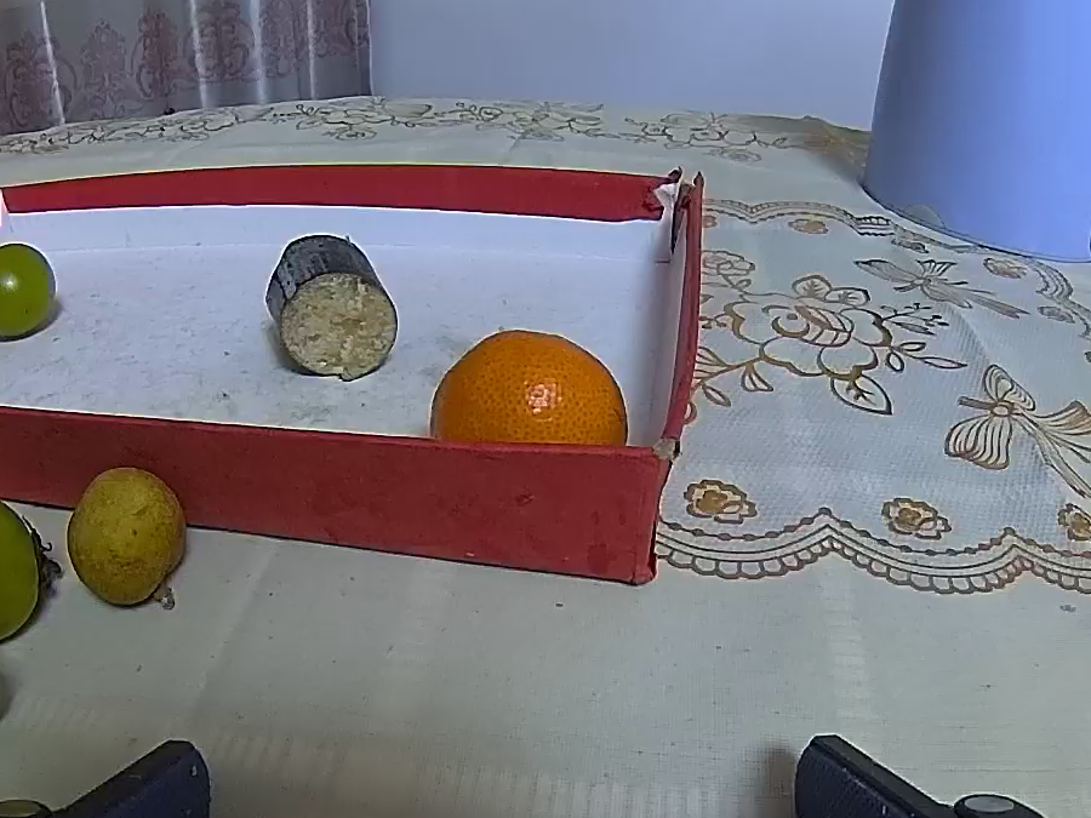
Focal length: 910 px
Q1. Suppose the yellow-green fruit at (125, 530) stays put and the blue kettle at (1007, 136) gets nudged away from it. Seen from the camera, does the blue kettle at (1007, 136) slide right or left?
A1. right

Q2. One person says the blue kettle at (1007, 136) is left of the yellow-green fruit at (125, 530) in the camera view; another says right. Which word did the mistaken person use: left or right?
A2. left

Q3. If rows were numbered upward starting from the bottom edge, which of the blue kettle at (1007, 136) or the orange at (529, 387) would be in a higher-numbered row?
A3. the blue kettle

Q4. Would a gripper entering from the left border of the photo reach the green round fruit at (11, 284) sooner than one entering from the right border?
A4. yes

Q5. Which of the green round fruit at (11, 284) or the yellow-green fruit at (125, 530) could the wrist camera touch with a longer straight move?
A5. the green round fruit

